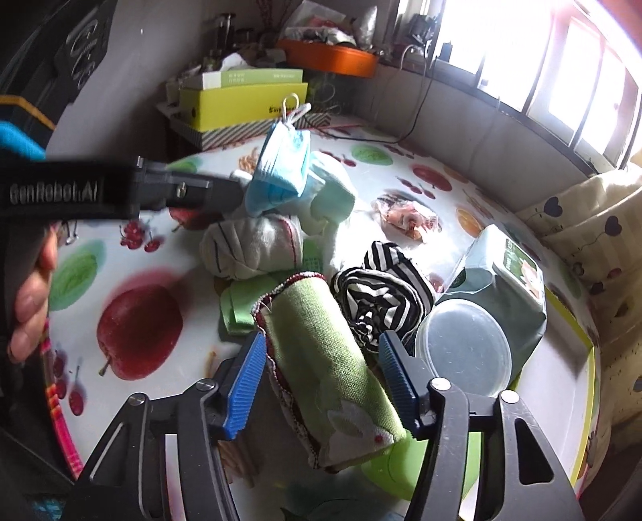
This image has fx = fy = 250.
Could you estimate how far the wipes pack at (505, 280) is from the camera?
A. 26 cm
B. 72 cm
C. 43 cm
D. 15 cm
=> D
Could you estimate how far the rolled green towel at (325, 360) is from the camera?
A. 12 cm
B. 8 cm
=> A
Could you estimate how far the striped roll at (381, 296) is from the camera?
A. 16 cm
B. 29 cm
=> A
Could you estimate how far the green container at (401, 469) is from the camera?
A. 8 cm
B. 5 cm
=> A
Could you estimate how far the point at (316, 429) is from the camera?
A. 11 cm
B. 7 cm
=> A
Could you estimate how far the point at (125, 289) is from the camera?
A. 17 cm
B. 32 cm
=> A
Find the distance between the point at (404, 286) and the camera.
A. 2 cm
B. 9 cm
C. 17 cm
D. 5 cm
=> C
please estimate depth for the point at (452, 126)
A. 47 cm
B. 30 cm
=> A
